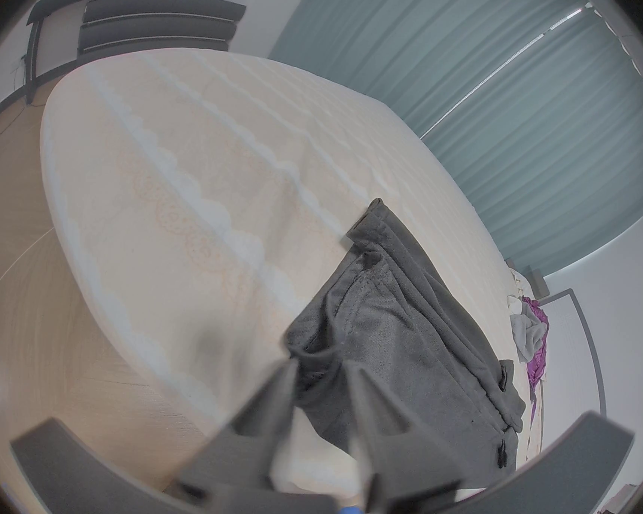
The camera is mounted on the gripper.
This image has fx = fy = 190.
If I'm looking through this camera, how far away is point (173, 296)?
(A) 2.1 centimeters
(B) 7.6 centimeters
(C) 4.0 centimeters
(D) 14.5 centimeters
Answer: (B) 7.6 centimeters
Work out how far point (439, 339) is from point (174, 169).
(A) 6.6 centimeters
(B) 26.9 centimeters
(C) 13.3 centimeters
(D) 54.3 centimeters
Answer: (B) 26.9 centimeters
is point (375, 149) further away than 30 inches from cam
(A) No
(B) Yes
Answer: (A) No
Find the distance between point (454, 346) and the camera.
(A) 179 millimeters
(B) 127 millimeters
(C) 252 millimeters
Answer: (A) 179 millimeters
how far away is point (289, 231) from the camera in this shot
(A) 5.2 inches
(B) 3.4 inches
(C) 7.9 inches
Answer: (A) 5.2 inches
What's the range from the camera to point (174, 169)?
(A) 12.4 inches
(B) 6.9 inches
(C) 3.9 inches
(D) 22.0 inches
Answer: (C) 3.9 inches
